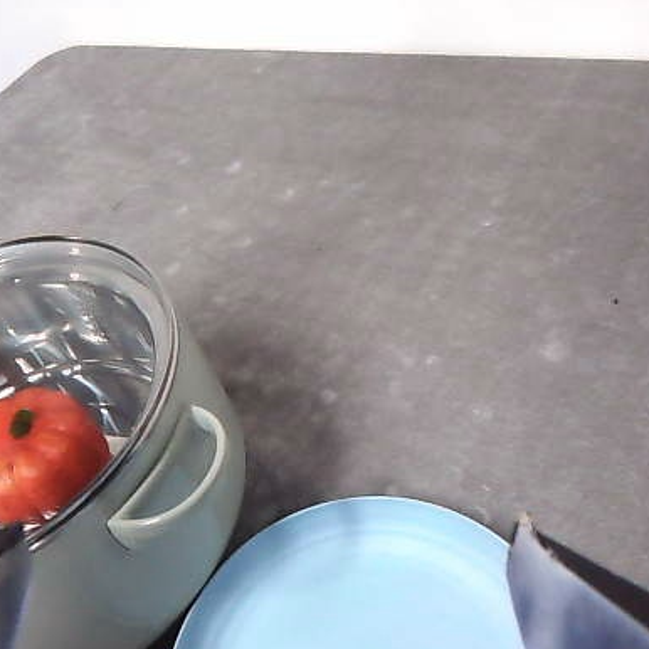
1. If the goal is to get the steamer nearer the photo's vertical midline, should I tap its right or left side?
Left.
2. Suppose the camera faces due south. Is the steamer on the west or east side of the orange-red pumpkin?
West.
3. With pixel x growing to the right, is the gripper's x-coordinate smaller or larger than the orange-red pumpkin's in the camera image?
Larger.
